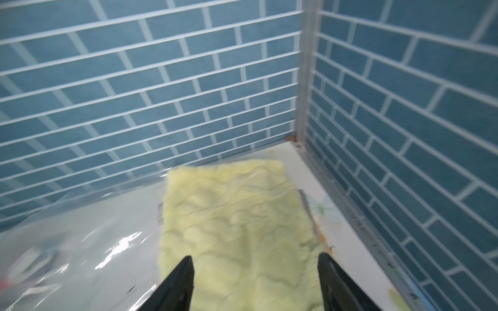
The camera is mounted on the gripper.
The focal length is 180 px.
From the hand's current position, the blanket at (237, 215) is to the left.
Counting only the direction the gripper points, the blanket is ahead of the jaw tips by 141 mm.
